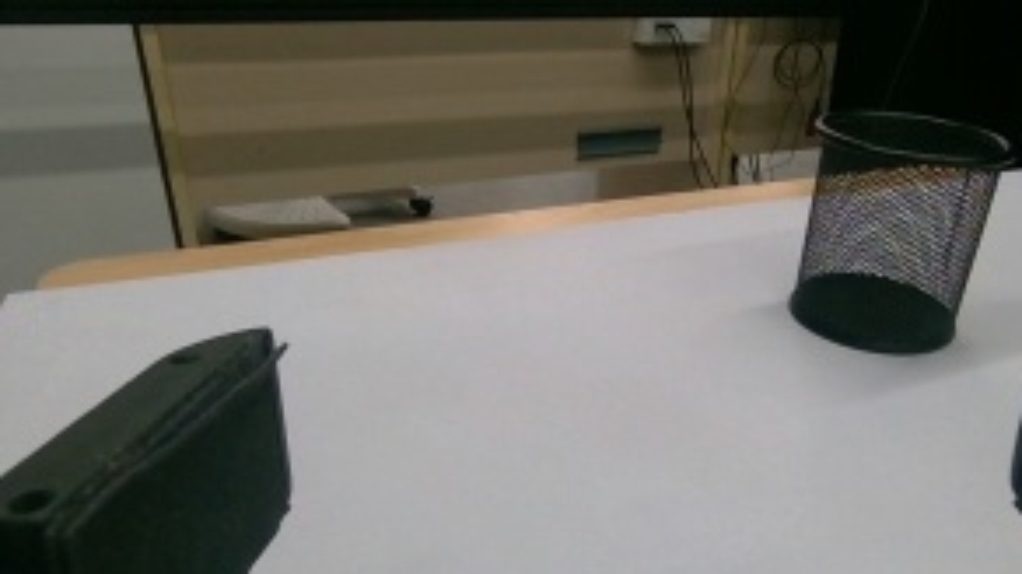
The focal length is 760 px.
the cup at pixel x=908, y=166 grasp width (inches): 3
